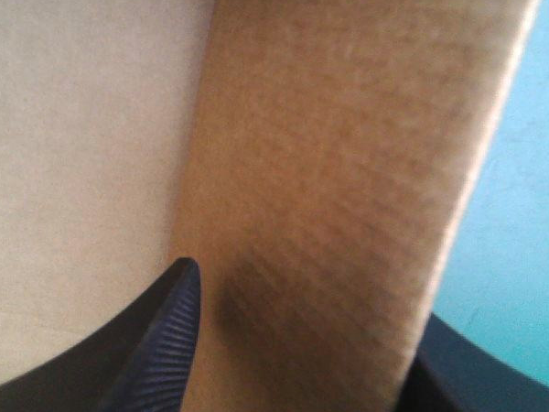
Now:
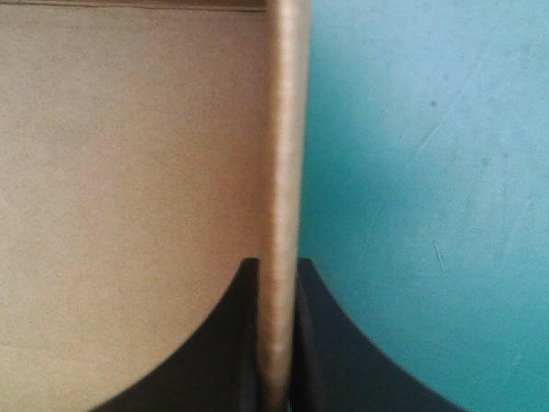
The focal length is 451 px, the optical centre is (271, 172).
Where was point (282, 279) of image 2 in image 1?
moved
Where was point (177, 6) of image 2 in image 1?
out of view
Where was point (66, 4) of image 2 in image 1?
out of view
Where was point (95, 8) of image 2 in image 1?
out of view
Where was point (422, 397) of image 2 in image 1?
on the gripper
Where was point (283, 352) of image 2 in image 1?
moved
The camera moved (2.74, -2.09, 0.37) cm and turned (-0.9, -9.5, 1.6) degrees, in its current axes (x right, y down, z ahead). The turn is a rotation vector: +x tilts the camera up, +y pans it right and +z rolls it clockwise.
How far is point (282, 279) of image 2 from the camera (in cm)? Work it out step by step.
Same point in image 1: it moved, so can't triangulate
Depth ≈ 9.3 cm
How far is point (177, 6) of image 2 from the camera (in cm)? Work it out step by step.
Same point in image 1: out of view, so can't triangulate
Depth ≈ 15.0 cm
